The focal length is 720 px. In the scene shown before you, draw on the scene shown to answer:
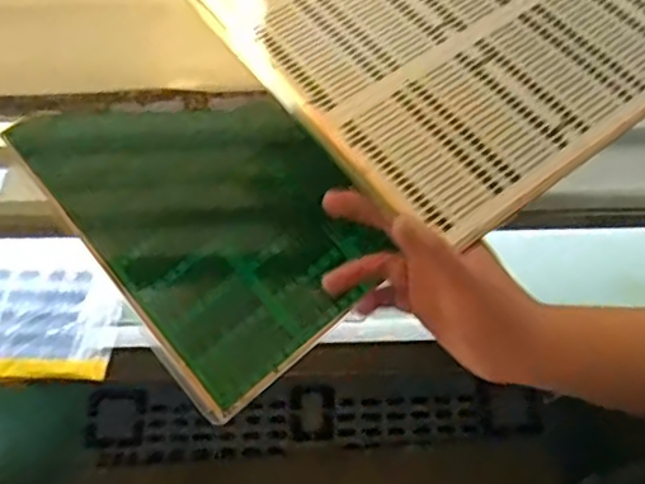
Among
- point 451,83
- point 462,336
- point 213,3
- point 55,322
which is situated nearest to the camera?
point 462,336

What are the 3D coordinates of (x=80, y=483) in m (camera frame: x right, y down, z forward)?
(-0.537, 0.534, 1.694)

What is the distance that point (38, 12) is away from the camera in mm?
604

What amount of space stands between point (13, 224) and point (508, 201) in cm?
51.9

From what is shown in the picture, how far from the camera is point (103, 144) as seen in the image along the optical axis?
3.300 ft

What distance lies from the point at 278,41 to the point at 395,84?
0.103 meters

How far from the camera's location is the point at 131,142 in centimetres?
101.6

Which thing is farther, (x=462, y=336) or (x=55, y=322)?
(x=55, y=322)

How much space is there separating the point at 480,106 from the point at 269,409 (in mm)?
1187

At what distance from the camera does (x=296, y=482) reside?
1.542 metres

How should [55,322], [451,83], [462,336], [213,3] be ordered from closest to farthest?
[462,336] → [451,83] → [213,3] → [55,322]

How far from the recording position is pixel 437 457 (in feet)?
4.813

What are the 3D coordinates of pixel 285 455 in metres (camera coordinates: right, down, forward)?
(-0.075, 0.444, 1.558)

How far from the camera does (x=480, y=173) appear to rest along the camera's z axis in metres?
0.485

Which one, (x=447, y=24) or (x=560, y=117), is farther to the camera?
(x=447, y=24)

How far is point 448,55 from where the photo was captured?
0.537 m

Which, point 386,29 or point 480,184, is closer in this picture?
point 480,184

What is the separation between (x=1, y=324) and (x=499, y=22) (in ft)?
2.637

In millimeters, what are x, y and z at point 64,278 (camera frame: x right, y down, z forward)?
(-363, 49, 1047)

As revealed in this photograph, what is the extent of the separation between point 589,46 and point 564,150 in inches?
4.16

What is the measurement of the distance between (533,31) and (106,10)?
1.159 feet

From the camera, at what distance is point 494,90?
51.5 cm

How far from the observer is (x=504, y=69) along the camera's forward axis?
524mm
